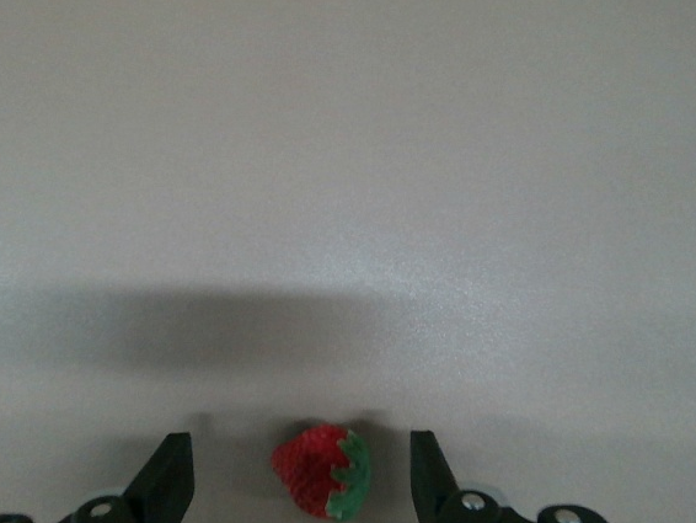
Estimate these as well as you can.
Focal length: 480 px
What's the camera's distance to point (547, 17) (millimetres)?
212
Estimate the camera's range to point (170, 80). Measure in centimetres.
20.0
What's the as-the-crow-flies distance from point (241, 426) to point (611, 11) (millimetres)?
238
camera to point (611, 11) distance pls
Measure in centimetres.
21.3
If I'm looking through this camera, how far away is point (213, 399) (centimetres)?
18.7
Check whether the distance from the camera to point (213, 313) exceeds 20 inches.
No
